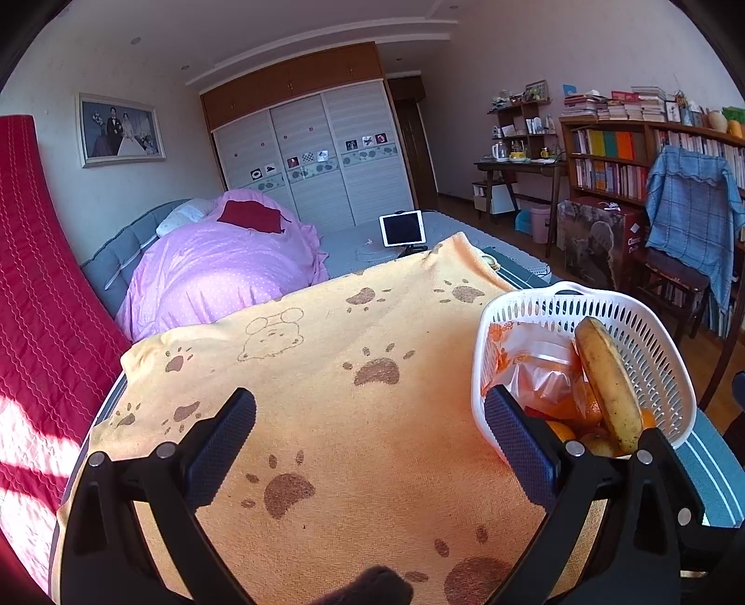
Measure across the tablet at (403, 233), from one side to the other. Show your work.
True size ≈ 17.9 cm
Opposite edges: (400, 212), (405, 246)
Size in the image = √((405 - 400)² + (246 - 212)²) = 34 px
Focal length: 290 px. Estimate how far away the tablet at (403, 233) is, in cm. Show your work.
Depth = focal length · true size / size in the image = 290 · 17.9 / 34 = 152.7 cm
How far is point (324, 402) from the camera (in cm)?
26.5
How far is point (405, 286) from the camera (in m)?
0.416
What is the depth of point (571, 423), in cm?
15.0
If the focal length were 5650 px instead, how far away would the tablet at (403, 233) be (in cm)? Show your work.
Depth = focal length · true size / size in the image = 5650 · 17.9 / 34 = 2974.6 cm
